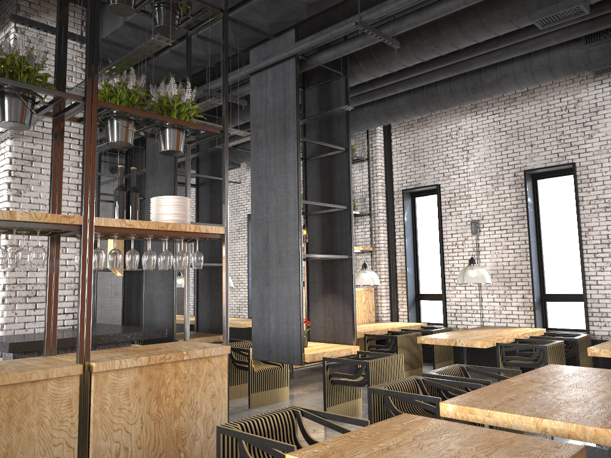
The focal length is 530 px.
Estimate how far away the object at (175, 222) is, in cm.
450.4
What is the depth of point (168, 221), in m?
4.485
